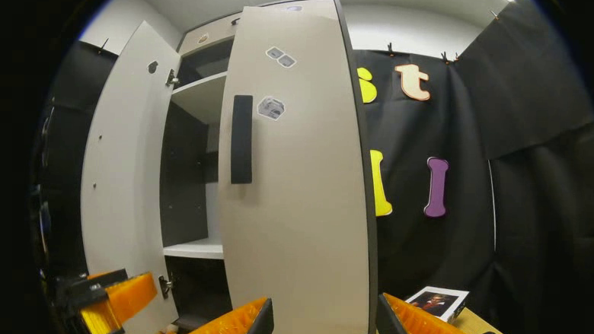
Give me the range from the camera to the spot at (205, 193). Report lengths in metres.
0.76
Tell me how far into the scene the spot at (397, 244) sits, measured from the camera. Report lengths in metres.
0.76
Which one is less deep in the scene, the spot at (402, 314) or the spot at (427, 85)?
spot at (402, 314)
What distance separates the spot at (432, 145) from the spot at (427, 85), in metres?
0.36
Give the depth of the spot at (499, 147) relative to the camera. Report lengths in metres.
0.72
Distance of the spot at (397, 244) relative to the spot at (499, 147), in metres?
0.73
